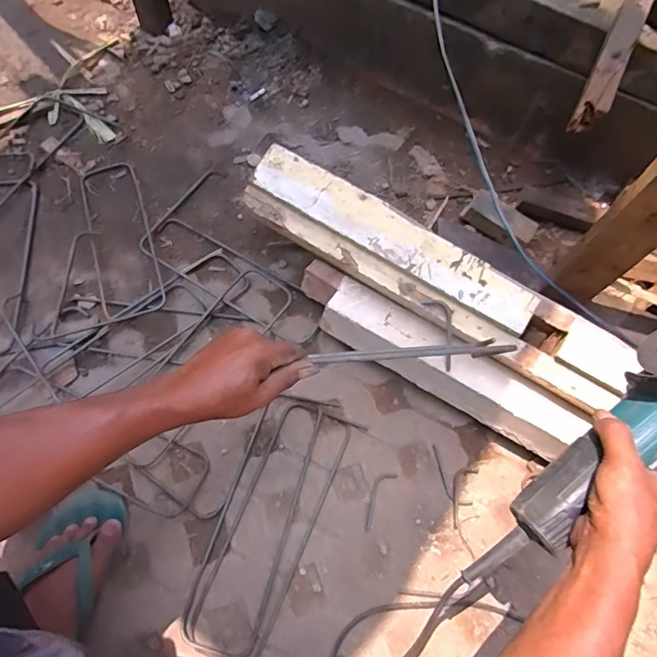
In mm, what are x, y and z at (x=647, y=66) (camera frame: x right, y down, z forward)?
(498, -408, 728)

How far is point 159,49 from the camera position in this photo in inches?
38.86

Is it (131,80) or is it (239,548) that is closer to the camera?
(239,548)

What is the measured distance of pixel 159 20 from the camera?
1003 millimetres

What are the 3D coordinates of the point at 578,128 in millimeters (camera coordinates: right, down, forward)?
(339, -272, 633)

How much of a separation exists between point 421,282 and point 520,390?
0.214 m

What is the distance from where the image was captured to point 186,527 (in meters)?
0.657

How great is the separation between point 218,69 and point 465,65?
1.637 feet

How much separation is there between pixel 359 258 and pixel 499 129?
0.477 metres

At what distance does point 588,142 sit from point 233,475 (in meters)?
0.871

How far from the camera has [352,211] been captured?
700 millimetres

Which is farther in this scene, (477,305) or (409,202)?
(409,202)

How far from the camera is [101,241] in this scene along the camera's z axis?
81.3cm

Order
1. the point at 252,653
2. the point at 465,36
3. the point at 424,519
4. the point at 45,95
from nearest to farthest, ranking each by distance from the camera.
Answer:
the point at 252,653
the point at 424,519
the point at 465,36
the point at 45,95

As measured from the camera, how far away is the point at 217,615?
61.6 centimetres

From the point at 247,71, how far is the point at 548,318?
773 mm

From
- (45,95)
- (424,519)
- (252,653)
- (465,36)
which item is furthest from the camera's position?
(45,95)

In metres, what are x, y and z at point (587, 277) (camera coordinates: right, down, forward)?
(0.383, -0.075, 0.692)

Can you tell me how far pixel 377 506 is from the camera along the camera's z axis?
2.259 ft

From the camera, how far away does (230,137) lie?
0.923 m

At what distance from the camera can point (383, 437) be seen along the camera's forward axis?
2.384 ft

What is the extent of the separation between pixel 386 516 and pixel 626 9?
0.835 m
